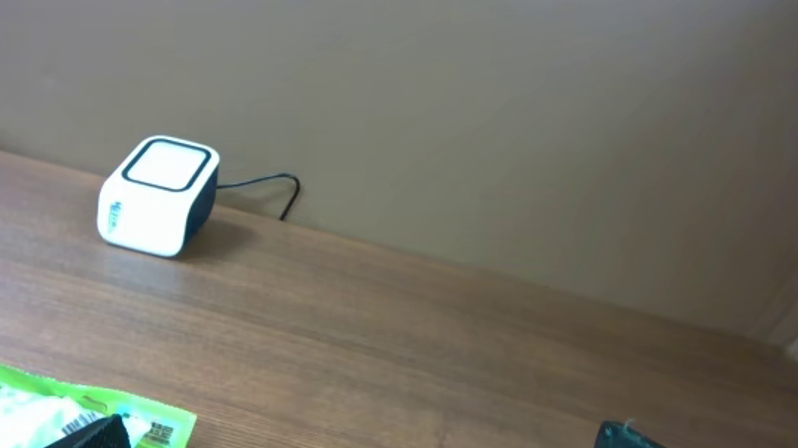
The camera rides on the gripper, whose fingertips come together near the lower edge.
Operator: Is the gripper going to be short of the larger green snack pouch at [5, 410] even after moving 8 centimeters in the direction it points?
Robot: Yep.
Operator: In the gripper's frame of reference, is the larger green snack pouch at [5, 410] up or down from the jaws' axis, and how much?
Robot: Down: 10.2 centimeters.
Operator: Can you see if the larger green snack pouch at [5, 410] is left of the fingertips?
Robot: Yep.
